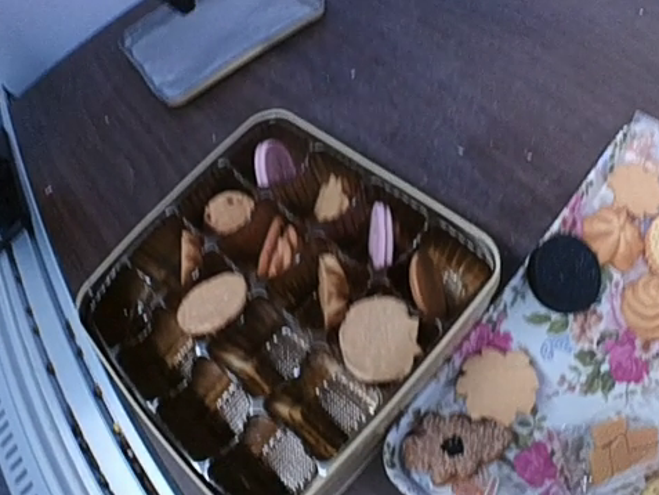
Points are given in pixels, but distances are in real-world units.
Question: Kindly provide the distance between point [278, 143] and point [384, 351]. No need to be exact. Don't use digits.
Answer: one hundred fifty-three millimetres

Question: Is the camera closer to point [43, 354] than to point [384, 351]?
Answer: no

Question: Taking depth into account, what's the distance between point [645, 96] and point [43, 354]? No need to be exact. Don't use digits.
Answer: five hundred twenty-five millimetres

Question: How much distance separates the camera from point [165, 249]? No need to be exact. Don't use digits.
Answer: two hundred eighty millimetres

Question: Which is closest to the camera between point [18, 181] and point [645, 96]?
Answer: point [645, 96]

